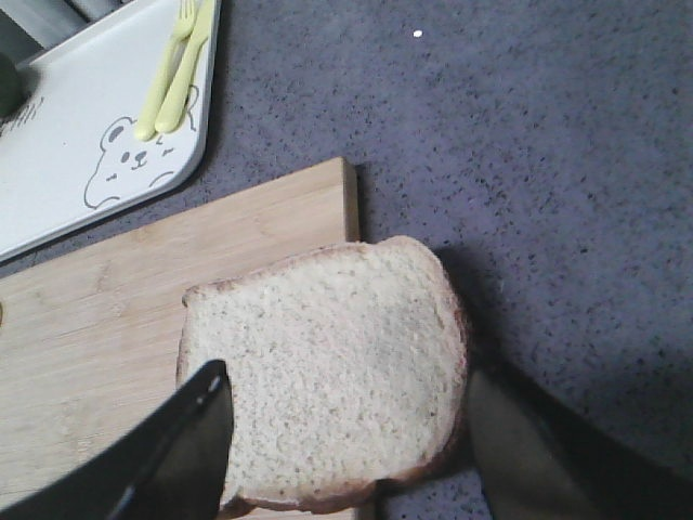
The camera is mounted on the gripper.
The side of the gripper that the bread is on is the left.
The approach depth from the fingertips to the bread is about 0.090 m.
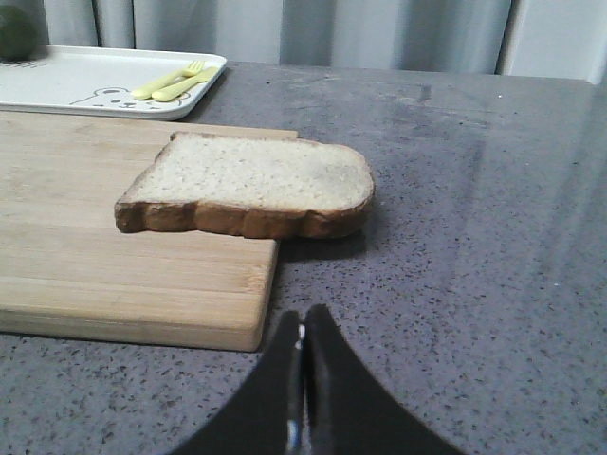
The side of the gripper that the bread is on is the left.
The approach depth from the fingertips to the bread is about 0.159 m.
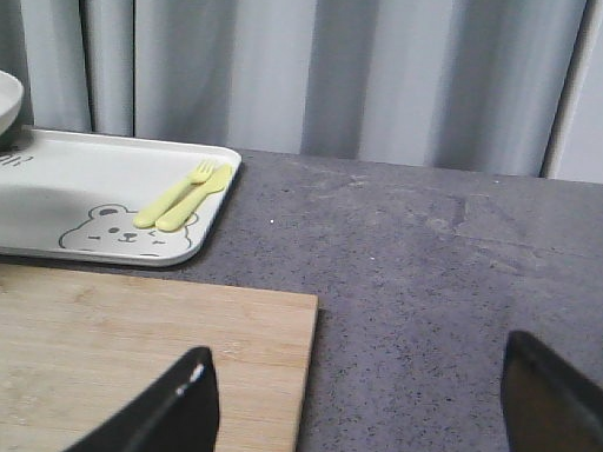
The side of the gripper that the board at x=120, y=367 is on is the left.
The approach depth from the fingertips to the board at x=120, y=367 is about 0.219 m.
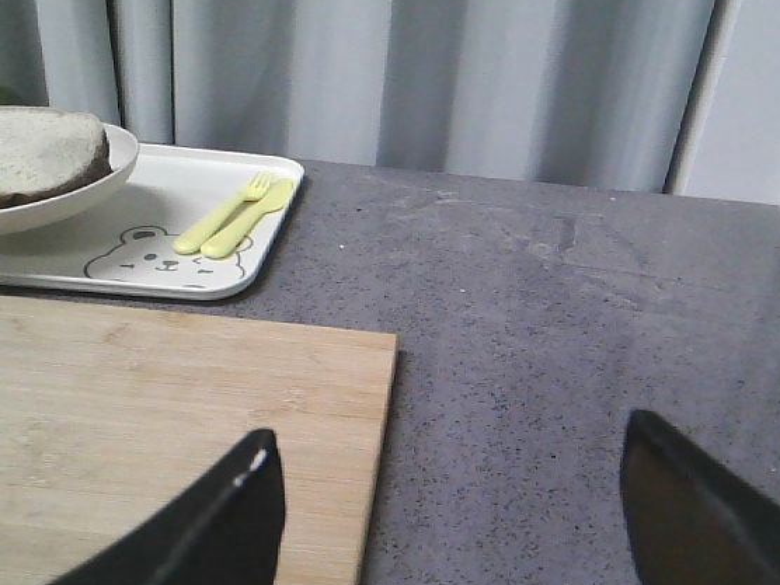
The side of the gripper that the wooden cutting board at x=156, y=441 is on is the left.
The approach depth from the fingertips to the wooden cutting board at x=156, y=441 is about 0.207 m.
